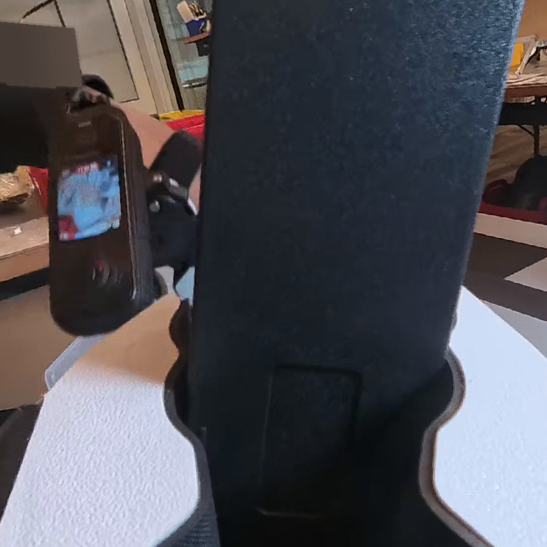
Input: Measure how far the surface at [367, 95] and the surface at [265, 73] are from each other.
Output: About 15 mm
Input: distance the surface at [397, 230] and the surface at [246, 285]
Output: About 26 mm
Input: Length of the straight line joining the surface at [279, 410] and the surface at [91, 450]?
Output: About 31 mm
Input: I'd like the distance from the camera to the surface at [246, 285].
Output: About 87 mm
